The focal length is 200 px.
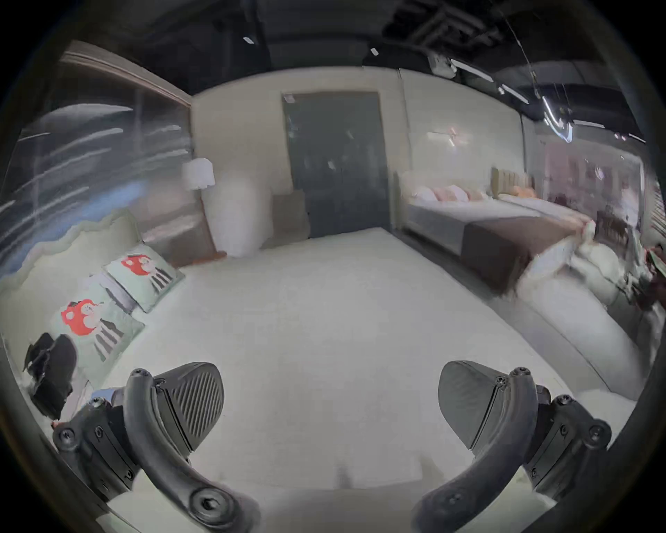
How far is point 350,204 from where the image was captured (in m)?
2.849

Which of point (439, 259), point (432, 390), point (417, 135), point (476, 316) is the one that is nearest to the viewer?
point (432, 390)

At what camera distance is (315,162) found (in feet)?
8.257

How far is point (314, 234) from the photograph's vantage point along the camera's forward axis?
2914 mm

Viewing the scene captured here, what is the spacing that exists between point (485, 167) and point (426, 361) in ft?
14.339

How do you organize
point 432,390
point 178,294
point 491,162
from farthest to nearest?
point 491,162
point 178,294
point 432,390

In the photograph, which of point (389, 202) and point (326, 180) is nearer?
point (326, 180)

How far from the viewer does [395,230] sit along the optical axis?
10.223 feet

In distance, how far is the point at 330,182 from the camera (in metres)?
2.668

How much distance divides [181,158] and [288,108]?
1.600 m

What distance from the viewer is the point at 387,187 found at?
282.7 centimetres

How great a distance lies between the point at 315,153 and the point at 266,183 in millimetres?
808

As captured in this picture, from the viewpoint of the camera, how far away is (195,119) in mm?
1873

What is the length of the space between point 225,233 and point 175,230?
867mm

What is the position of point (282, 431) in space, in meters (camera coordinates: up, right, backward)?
(-0.328, -0.101, -0.298)

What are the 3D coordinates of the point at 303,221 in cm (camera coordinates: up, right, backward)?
(46.2, -30.0, -194.1)

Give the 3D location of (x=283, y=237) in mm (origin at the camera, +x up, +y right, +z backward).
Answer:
(290, -479, -1843)

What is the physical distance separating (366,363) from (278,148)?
2.796m

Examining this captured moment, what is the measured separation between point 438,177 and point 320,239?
2.515 meters

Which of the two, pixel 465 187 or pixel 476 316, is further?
pixel 465 187

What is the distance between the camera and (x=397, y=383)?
1.225ft

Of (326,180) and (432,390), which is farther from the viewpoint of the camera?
(326,180)

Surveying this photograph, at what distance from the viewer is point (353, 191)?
277.1 centimetres
